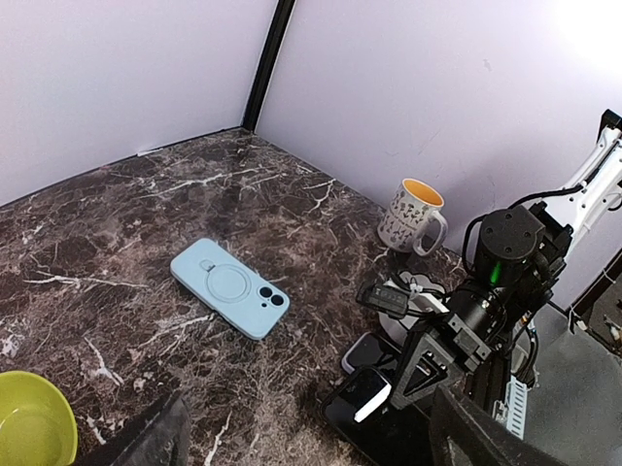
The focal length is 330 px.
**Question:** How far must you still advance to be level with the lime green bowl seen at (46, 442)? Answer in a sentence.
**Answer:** Measured along the approach axis, the fingertips are short of the lime green bowl seen at (46, 442) by 3.8 centimeters.

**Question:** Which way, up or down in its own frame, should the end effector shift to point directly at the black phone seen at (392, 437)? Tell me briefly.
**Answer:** Go down.

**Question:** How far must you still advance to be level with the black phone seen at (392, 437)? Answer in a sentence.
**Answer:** Measured along the approach axis, the fingertips are short of the black phone seen at (392, 437) by 13.0 centimeters.

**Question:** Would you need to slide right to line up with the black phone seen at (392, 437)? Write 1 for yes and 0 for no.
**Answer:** 1

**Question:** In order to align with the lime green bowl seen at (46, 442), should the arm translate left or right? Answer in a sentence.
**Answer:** To grasp the lime green bowl seen at (46, 442), the jaws have to slide left.

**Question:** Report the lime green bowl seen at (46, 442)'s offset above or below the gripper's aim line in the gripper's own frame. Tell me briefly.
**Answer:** It's 16.0 centimeters down.

